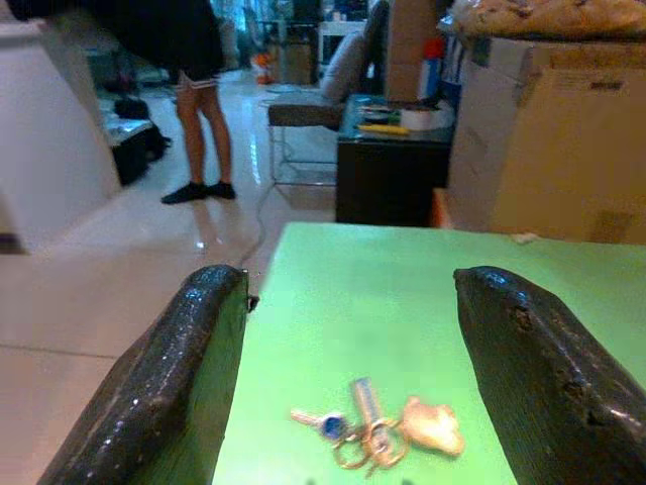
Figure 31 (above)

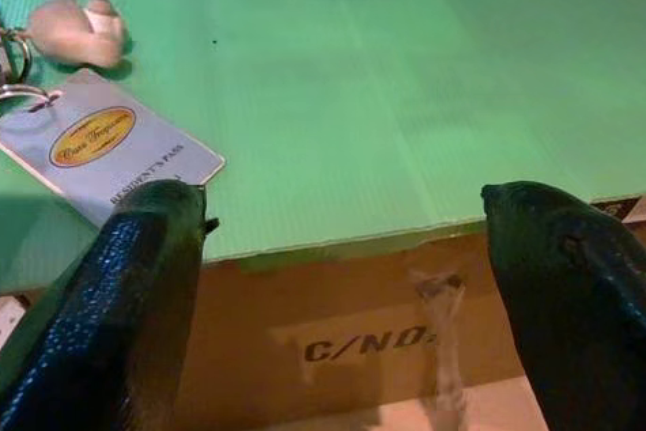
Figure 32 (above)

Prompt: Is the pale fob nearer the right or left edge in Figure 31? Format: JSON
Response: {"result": "right"}

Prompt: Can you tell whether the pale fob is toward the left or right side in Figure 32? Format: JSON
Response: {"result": "left"}

